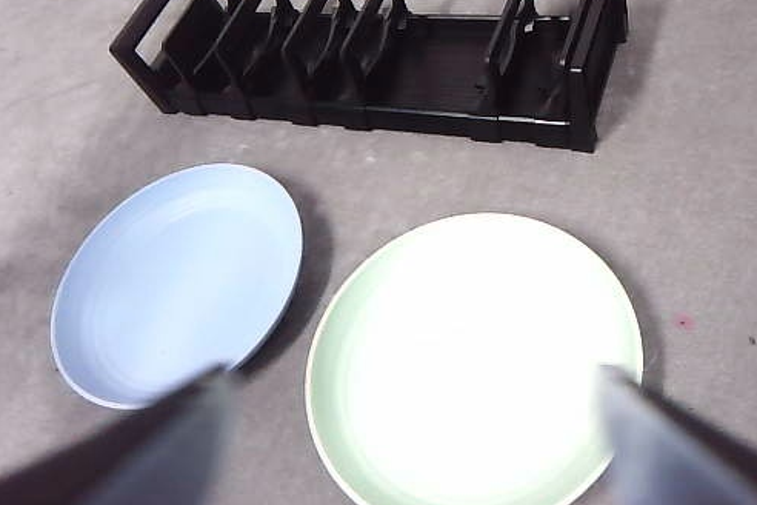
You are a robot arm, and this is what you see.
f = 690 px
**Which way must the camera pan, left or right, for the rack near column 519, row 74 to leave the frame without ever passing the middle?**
Left

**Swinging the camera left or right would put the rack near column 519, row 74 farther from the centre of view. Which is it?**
Left

